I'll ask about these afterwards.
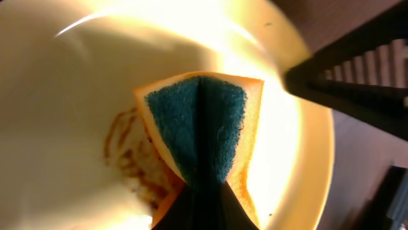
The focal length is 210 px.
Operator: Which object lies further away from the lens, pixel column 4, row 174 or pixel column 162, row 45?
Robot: pixel column 162, row 45
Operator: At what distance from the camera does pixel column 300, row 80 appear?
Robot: ~126 mm
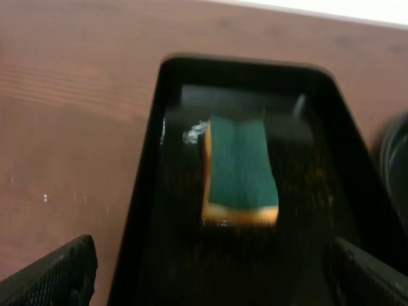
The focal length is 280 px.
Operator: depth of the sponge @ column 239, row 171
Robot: ~215 mm
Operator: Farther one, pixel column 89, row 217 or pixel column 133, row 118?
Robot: pixel column 133, row 118
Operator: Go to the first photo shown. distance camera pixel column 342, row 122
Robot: ~249 mm
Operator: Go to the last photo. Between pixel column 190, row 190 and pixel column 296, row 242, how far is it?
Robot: ~94 mm
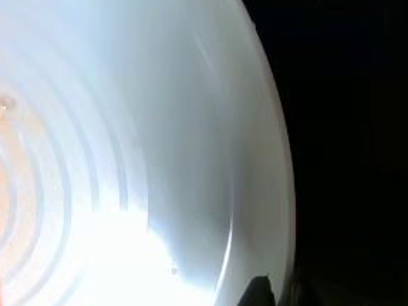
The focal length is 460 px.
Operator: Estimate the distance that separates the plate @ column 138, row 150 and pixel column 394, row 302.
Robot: ~74 mm
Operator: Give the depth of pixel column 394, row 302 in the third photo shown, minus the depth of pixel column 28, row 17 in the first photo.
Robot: 28 mm
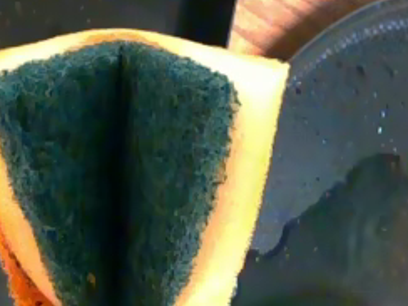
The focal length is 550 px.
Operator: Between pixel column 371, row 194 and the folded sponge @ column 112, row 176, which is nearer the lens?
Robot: the folded sponge @ column 112, row 176
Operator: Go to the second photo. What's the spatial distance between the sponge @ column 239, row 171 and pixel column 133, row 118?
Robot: ~134 mm
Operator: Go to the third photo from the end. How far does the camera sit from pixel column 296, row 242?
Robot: ~210 mm
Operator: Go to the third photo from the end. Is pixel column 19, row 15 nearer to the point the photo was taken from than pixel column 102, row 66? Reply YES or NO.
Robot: NO
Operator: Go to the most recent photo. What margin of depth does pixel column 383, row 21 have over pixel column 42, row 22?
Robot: ~94 mm
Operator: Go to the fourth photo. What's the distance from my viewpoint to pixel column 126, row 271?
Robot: ~80 mm
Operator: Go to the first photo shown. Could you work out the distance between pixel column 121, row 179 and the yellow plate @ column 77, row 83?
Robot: ~53 mm
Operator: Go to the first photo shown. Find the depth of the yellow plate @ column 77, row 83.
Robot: ~97 mm
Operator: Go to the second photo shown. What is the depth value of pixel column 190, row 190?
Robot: ~234 mm
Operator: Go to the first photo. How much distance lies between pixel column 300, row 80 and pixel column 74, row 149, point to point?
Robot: ~130 mm
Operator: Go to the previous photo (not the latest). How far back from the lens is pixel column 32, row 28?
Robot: ~115 mm
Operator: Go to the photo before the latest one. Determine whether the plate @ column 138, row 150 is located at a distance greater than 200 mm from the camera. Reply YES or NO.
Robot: NO
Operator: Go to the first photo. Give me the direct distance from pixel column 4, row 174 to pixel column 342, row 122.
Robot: ~298 mm
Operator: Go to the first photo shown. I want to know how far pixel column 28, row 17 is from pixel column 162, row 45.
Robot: ~57 mm
